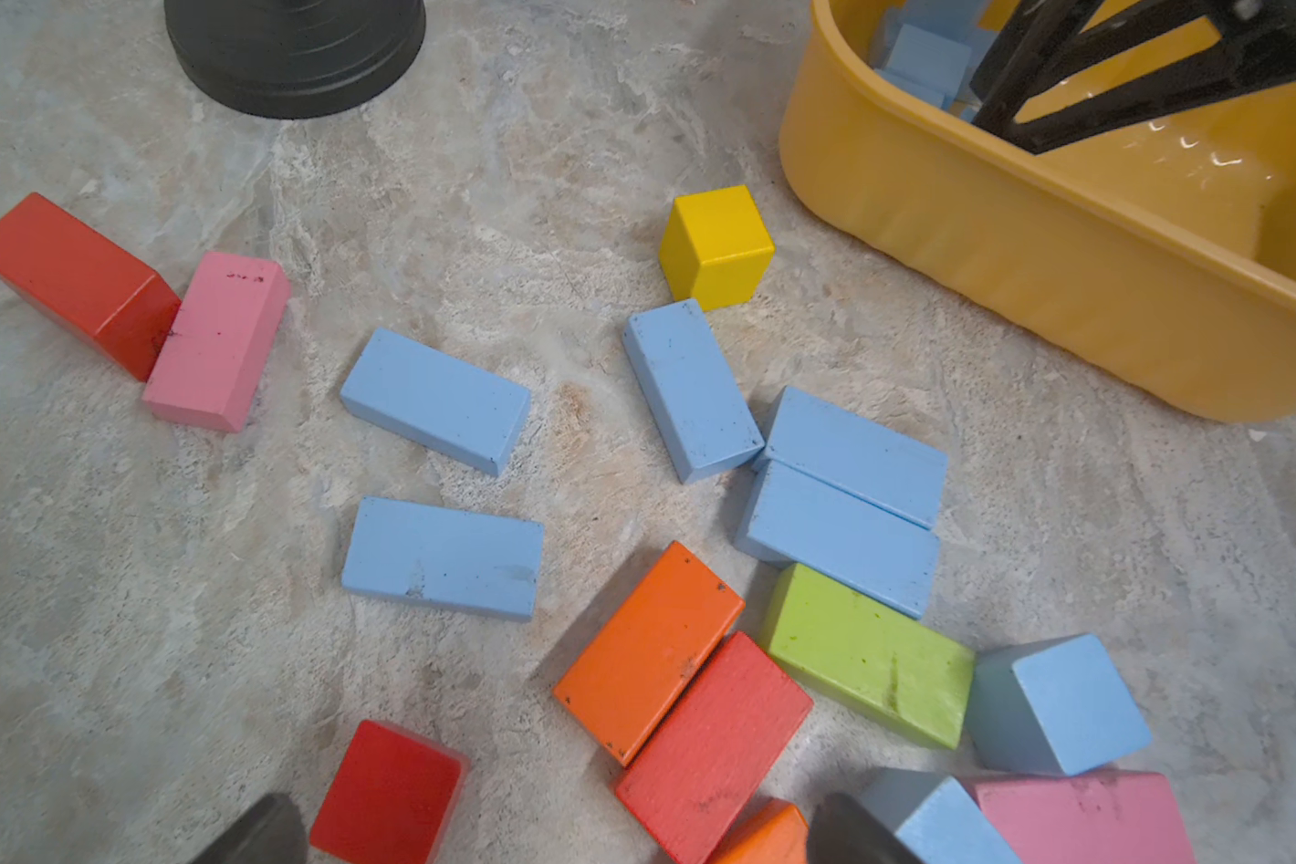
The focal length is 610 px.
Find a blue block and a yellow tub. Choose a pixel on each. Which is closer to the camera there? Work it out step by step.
Blue block: at (412, 388), depth: about 20.3 cm
Yellow tub: at (1215, 270), depth: about 17.6 cm
Compare the depths: 17.6 < 20.3
Closer: yellow tub
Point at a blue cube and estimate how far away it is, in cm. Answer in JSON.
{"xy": [1056, 719], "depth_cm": 16.5}
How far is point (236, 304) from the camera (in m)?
0.21
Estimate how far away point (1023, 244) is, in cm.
20.6
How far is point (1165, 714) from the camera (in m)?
0.20
